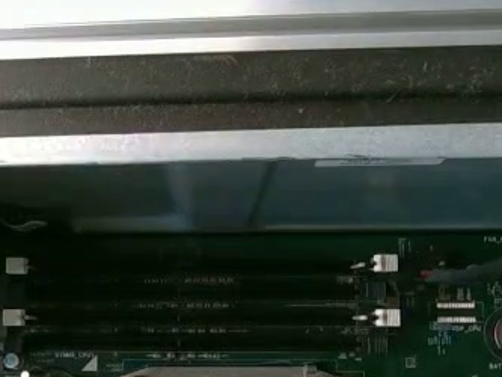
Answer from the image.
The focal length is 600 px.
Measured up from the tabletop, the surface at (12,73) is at 17 cm.
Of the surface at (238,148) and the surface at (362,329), the surface at (238,148) is higher.
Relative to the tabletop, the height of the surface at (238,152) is 17 cm.
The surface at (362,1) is 0 cm above the tabletop.
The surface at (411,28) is 0 cm above the tabletop.
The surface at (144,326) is 2 cm above the tabletop.
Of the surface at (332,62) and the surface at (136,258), the surface at (332,62) is higher.
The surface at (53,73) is 17 cm above the tabletop.
